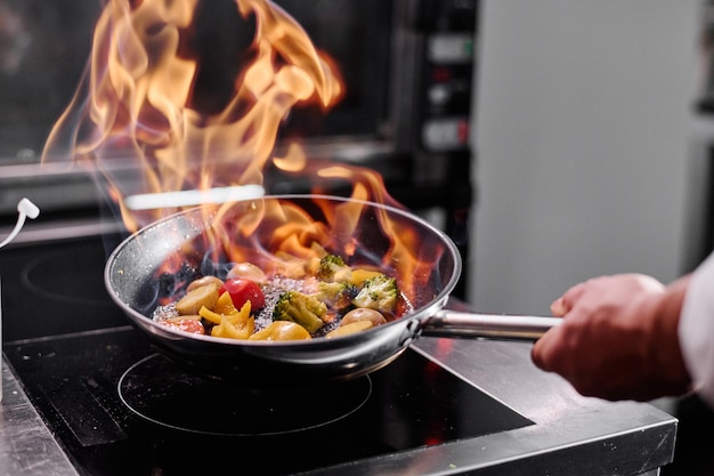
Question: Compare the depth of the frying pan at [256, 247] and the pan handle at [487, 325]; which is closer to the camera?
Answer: It's the pan handle.

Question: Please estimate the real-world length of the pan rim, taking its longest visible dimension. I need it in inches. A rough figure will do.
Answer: Around 11 inches long.

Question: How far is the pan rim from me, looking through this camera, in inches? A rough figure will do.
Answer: 39 inches from the camera.

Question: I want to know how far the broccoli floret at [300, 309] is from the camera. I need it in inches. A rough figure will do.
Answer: Roughly 44 inches from the viewpoint.

